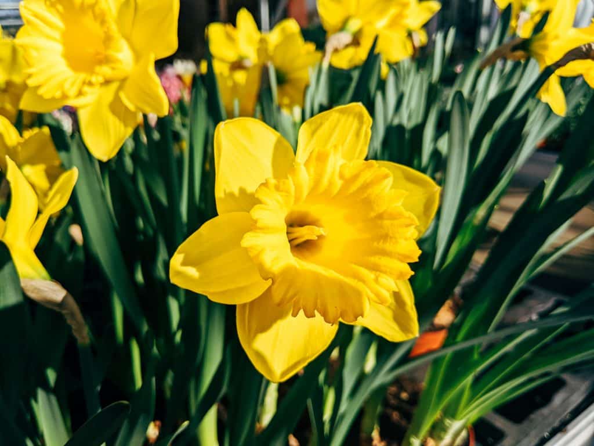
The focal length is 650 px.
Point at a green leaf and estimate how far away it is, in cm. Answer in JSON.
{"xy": [102, 232], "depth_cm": 23.7}
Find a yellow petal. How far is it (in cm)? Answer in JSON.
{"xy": [281, 337], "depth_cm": 20.4}
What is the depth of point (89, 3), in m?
0.255
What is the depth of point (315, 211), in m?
0.240
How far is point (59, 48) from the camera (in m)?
0.274
